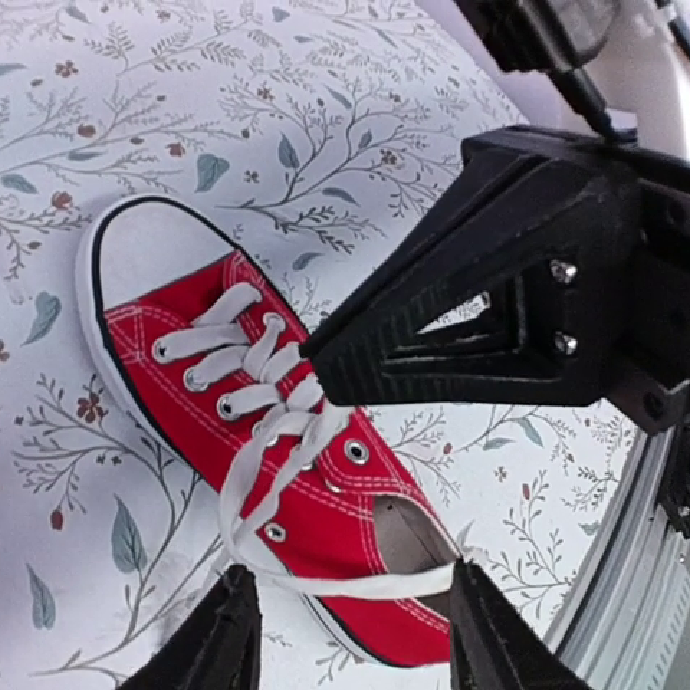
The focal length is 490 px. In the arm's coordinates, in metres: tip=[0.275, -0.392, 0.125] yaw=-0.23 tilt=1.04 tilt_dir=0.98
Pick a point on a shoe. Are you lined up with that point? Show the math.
Shoe: at (193, 337)
Where the gripper would land if it went straight down: (212, 576)
Offset right in the picture: about -0.028 m
Offset up in the picture: about 0.084 m
Picture right, in the arm's axes = (cos(yaw), sin(yaw)) = (cos(-0.23), sin(-0.23)) = (0.974, -0.228)
Picture up, in the arm's axes = (-sin(yaw), cos(yaw)) = (0.228, 0.974)
Move = offset right * picture right + offset up * picture up = -0.028 * (0.974, -0.228) + 0.084 * (0.228, 0.974) = (-0.008, 0.088) m
New position = tip + move = (0.275, -0.392) + (-0.008, 0.088) = (0.267, -0.304) m
Distance to move = sqrt((-0.008)^2 + 0.088^2) = 0.088 m
Lined up (within 0.02 m)? 0.088 >= 0.02, so no
